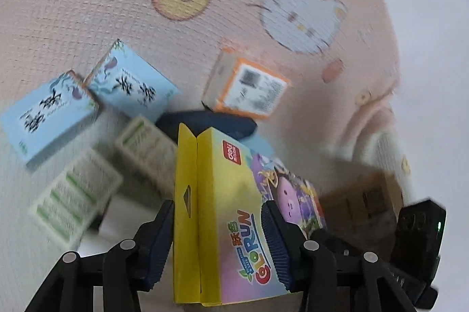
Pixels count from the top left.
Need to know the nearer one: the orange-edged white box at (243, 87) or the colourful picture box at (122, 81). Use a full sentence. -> Out of the orange-edged white box at (243, 87) and the colourful picture box at (122, 81), closest to the camera is the colourful picture box.
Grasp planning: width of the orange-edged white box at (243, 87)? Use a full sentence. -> Width-wise, the orange-edged white box at (243, 87) comes in at 3.0 in.
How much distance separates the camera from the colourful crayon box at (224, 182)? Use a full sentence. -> The colourful crayon box at (224, 182) appears at a camera distance of 5.5 in.
